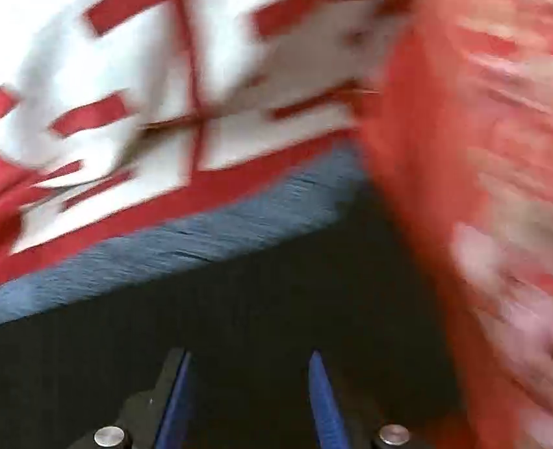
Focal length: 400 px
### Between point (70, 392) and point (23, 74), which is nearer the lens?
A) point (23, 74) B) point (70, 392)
A

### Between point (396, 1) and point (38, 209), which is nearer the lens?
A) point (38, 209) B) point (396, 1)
B

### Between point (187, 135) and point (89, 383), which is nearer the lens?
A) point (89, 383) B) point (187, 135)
A

